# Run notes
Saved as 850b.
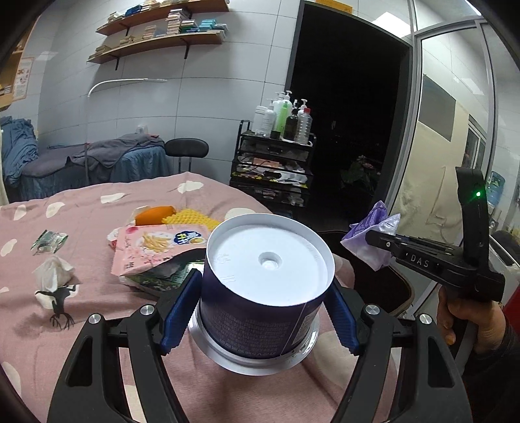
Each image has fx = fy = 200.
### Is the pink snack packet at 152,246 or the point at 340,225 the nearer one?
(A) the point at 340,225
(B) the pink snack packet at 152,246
(B) the pink snack packet at 152,246

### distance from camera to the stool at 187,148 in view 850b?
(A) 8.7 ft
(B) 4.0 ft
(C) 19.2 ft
(B) 4.0 ft

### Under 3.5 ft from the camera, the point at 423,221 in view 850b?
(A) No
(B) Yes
(A) No

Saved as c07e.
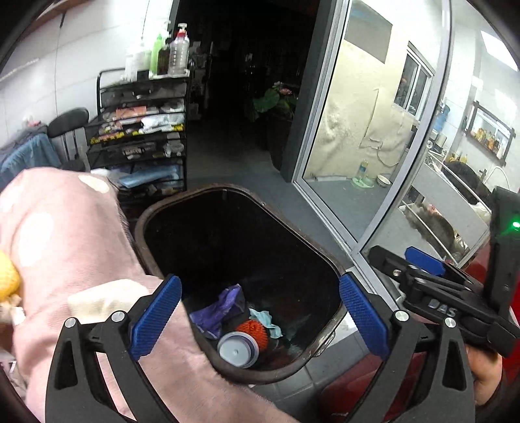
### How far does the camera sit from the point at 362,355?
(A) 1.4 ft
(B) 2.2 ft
(B) 2.2 ft

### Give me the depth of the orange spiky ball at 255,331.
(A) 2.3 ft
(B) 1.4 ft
(B) 1.4 ft

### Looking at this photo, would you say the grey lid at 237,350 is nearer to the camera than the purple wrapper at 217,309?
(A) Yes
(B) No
(A) Yes

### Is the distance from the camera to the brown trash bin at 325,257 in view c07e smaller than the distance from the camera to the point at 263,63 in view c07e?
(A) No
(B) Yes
(B) Yes

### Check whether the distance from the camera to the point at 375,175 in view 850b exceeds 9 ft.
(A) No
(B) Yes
(A) No

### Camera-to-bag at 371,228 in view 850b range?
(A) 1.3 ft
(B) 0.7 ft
(B) 0.7 ft

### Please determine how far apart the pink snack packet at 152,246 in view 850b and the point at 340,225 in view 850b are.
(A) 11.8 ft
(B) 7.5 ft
(B) 7.5 ft

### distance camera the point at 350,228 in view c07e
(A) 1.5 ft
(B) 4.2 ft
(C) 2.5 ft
(B) 4.2 ft

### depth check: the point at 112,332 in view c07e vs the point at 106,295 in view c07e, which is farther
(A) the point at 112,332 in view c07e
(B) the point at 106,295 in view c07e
(B) the point at 106,295 in view c07e

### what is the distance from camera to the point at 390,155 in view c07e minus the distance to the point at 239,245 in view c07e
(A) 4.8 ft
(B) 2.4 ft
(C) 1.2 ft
(A) 4.8 ft

